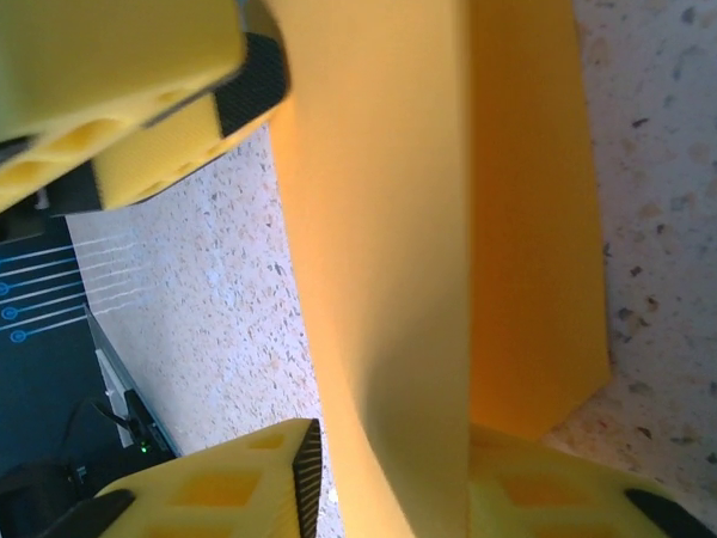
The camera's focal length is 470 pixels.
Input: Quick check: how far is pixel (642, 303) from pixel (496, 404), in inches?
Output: 1.2 inches.
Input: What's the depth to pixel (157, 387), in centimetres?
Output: 42.2 centimetres.
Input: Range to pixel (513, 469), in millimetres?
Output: 68 millimetres.
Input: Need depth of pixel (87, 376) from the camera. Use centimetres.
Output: 71.5 centimetres.
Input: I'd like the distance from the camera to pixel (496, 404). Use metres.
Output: 0.089 metres.
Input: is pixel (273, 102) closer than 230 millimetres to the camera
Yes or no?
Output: Yes.
